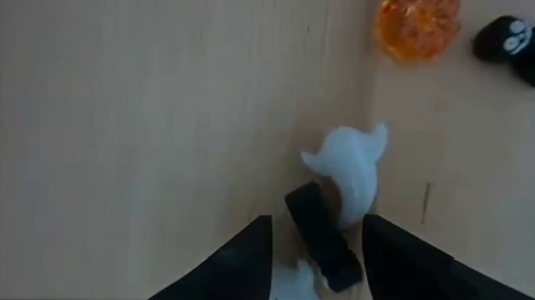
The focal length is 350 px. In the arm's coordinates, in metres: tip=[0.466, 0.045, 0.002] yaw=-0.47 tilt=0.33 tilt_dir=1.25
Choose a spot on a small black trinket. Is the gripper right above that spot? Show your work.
Small black trinket: pixel (323, 238)
Going straight down, the gripper lands at: (315, 228)
Offset right in the image ≈ 0.003 m
Offset up in the image ≈ -0.002 m
Image right, in the arm's axes = (cos(yaw), sin(yaw)) = (cos(-0.47), sin(-0.47)) = (0.892, -0.453)
Image up, in the arm's axes = (-sin(yaw), cos(yaw)) = (0.453, 0.892)
Move = offset right * image right + offset up * image up = 0.003 * (0.892, -0.453) + (-0.002) * (0.453, 0.892) = (0.002, -0.003) m
Goal = tip + move = (0.466, 0.045) + (0.002, -0.003) = (0.468, 0.042) m
Distance to move = sqrt(0.002^2 + (-0.003)^2) = 0.004 m
Lined up (within 0.02 m)? 0.004 < 0.02, so yes
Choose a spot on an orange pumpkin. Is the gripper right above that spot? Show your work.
Orange pumpkin: pixel (417, 17)
Going straight down, the gripper lands at: (315, 228)
Offset right in the image ≈ 0.029 m
Offset up in the image ≈ 0.063 m
Image right, in the arm's axes = (cos(yaw), sin(yaw)) = (cos(-0.47), sin(-0.47)) = (0.892, -0.453)
Image up, in the arm's axes = (-sin(yaw), cos(yaw)) = (0.453, 0.892)
Move = offset right * image right + offset up * image up = 0.029 * (0.892, -0.453) + 0.063 * (0.453, 0.892) = (0.054, 0.043) m
Goal = tip + move = (0.466, 0.045) + (0.054, 0.043) = (0.520, 0.088) m
Distance to move = sqrt(0.054^2 + 0.043^2) = 0.069 m
Lined up (within 0.02 m)? 0.069 >= 0.02, so no
